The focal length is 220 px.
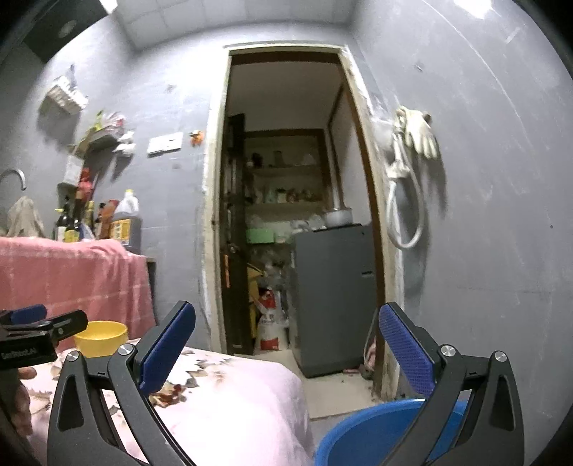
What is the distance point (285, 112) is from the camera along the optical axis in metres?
1.889

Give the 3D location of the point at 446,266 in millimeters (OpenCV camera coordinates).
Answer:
(561, 94, 606)

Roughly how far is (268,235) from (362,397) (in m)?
1.480

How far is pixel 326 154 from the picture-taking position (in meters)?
2.103

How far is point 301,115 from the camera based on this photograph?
1.951 m

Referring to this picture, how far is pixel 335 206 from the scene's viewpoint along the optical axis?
2025 millimetres

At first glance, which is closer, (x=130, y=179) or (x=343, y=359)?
(x=130, y=179)

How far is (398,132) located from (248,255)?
1510 millimetres

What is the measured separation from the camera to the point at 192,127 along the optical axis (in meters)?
0.837

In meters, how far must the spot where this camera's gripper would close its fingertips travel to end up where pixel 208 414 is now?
0.218

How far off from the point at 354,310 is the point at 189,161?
110.0cm

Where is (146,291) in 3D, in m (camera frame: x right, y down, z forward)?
(-0.478, 0.184, 0.642)

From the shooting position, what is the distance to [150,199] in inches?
31.12

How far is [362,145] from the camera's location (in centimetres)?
94.2

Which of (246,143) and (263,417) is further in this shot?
(246,143)

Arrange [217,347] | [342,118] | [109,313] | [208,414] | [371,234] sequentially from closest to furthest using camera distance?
[208,414]
[109,313]
[217,347]
[371,234]
[342,118]

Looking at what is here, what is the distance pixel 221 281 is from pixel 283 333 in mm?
1003

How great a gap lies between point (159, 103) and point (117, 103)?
0.372m

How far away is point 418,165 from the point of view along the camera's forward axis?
28.55 inches

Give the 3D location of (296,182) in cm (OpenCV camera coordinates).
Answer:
(12.5, -56.1, 215.3)

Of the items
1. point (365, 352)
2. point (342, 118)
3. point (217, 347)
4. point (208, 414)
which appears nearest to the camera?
point (208, 414)

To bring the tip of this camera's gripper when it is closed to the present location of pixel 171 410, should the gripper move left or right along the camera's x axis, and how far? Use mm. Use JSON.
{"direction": "left", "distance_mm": 151}

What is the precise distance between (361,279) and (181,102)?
4.375 feet

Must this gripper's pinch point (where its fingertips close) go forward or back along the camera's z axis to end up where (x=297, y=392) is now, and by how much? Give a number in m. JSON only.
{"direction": "forward", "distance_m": 0.201}

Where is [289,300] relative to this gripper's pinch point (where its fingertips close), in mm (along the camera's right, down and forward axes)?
(37, 376, 1304)

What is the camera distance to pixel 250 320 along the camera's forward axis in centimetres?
162.7

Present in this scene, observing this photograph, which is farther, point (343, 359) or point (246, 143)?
point (246, 143)
